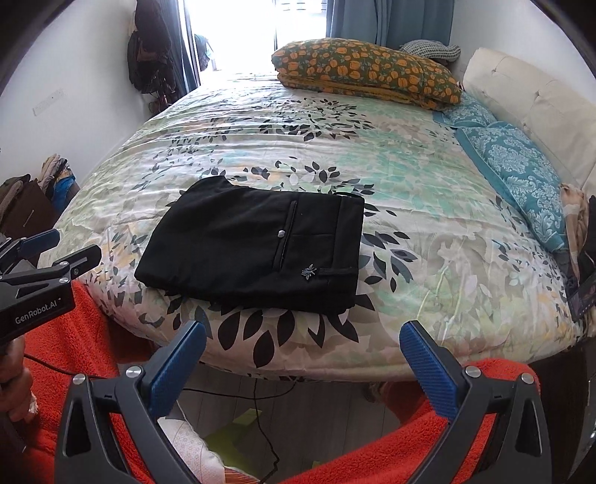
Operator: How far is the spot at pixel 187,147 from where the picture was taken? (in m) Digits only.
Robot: 0.599
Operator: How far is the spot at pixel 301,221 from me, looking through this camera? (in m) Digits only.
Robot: 0.329
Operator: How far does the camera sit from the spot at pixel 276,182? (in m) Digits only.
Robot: 0.484
